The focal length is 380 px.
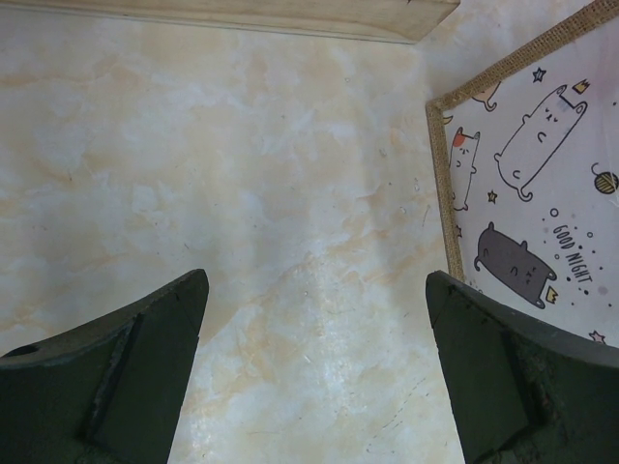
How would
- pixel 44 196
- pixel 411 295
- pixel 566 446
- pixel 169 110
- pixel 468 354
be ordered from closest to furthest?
pixel 566 446 → pixel 468 354 → pixel 44 196 → pixel 169 110 → pixel 411 295

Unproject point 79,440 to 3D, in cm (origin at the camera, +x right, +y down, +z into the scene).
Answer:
(-4.8, 4.2, 7.6)

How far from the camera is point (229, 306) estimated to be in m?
0.239

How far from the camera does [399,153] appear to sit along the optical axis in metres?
0.301

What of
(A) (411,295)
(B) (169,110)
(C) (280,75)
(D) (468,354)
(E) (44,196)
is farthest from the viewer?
(A) (411,295)

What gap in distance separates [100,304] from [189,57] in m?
0.164

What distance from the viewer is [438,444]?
0.286 m

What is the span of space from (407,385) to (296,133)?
20.2 cm

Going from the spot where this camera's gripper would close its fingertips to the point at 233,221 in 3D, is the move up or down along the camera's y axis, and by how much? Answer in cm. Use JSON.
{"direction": "up", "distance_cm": 2.6}

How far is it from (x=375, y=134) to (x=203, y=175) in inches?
5.33

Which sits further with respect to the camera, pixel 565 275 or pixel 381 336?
pixel 381 336

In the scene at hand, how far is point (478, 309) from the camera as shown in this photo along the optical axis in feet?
0.326

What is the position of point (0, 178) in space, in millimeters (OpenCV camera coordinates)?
(-169, -29, 201)

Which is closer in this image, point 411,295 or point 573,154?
point 573,154

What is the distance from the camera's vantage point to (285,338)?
0.822ft

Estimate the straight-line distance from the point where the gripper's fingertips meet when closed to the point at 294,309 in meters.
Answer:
0.112

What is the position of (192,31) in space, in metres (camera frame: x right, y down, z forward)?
(-0.081, -0.134, 0.248)

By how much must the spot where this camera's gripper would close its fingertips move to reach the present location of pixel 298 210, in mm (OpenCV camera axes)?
(-12, -35, 114)

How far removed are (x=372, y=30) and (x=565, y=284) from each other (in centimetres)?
22.2

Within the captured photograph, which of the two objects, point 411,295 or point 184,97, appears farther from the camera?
point 411,295

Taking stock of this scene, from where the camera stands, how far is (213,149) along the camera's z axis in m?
0.246

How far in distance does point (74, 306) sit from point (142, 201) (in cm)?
7.0

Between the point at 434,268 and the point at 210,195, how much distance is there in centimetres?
18.1

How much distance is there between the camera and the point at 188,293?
5.23 inches

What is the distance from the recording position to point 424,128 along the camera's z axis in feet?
1.025

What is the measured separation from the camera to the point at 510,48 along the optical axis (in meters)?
0.363

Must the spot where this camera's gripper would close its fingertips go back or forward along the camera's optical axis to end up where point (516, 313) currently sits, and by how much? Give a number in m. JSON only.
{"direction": "back", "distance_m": 0.051}
